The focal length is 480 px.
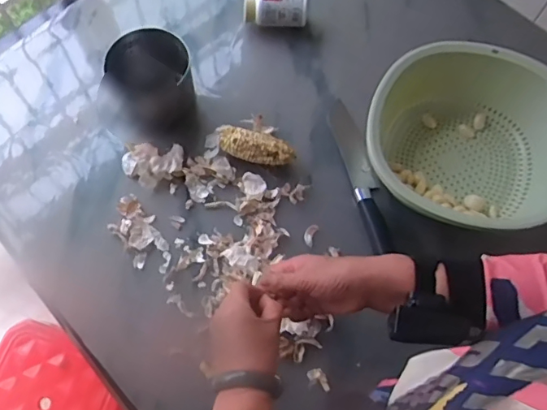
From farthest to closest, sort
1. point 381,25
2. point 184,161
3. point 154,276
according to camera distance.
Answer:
point 381,25 > point 184,161 > point 154,276

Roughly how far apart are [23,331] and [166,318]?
49.7 centimetres

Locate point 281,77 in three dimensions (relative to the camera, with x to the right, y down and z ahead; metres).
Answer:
(0.012, -0.216, 0.837)

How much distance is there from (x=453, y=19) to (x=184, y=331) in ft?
2.332

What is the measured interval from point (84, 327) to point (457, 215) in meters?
0.531

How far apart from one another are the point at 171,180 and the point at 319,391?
1.245ft

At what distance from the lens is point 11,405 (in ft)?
2.874

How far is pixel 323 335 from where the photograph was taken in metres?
0.659

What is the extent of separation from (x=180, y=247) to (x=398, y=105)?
16.81 inches

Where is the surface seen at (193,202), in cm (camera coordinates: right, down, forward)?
(-12.4, -0.4, 73.8)

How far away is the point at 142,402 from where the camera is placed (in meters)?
0.625

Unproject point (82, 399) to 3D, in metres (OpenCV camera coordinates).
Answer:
(-0.386, 0.394, 0.915)

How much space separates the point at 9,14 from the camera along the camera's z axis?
155.2cm

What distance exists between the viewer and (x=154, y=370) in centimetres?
65.0

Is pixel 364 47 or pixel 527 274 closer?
pixel 527 274

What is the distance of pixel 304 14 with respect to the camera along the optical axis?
859 mm

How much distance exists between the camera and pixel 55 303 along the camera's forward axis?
668 millimetres

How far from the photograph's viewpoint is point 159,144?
80.2cm

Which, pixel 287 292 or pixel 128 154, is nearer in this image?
pixel 287 292

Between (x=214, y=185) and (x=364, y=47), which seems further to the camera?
(x=364, y=47)

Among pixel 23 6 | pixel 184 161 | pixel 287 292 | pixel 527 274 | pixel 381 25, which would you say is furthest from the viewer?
pixel 23 6

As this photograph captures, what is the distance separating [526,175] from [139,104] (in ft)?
2.015

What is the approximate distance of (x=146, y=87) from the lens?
0.780 metres
